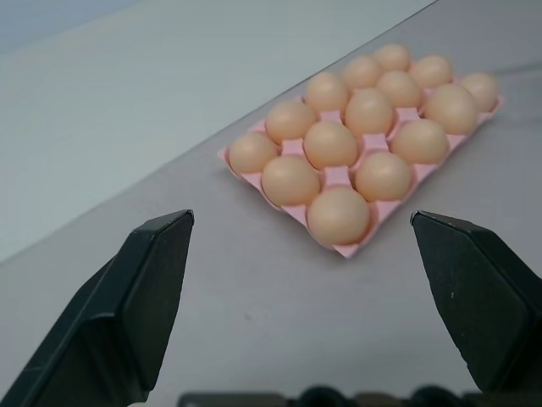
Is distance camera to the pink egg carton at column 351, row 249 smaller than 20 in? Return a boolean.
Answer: True
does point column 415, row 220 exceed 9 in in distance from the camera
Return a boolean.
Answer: False
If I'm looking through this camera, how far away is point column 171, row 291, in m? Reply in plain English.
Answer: Point column 171, row 291 sits 0.082 m from the camera.
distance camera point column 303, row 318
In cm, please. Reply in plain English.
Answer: Point column 303, row 318 lies at roughly 20.6 cm from the camera.
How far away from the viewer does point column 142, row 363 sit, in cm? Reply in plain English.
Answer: Point column 142, row 363 has a depth from the camera of 6.7 cm.
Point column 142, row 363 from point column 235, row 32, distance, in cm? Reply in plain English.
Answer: The direct distance between point column 142, row 363 and point column 235, row 32 works out to 47.3 cm.
